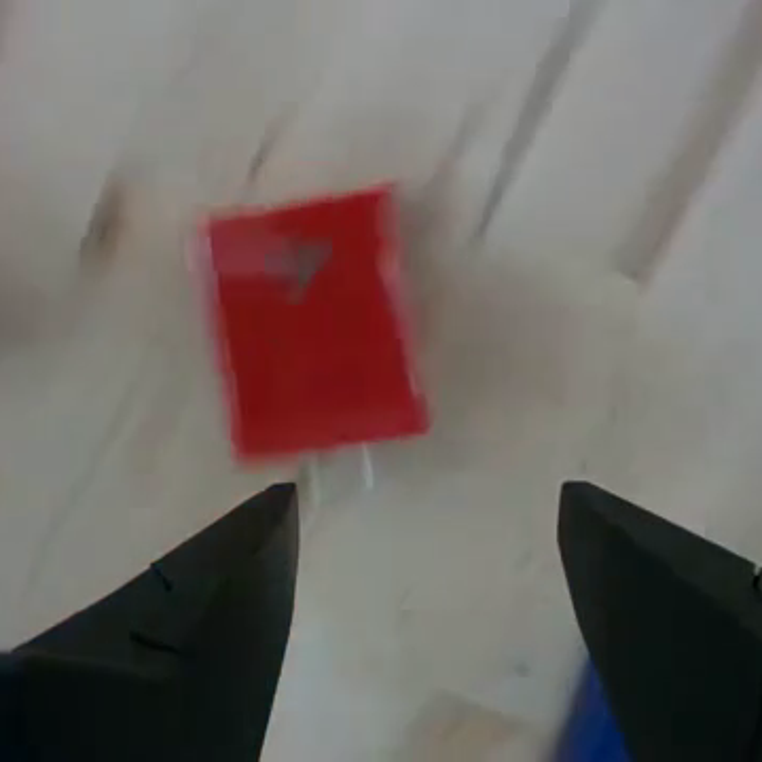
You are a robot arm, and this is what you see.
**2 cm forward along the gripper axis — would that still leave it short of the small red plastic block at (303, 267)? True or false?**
True.

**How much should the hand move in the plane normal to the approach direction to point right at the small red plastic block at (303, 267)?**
It's 2.4 cm left and 3.1 cm up.

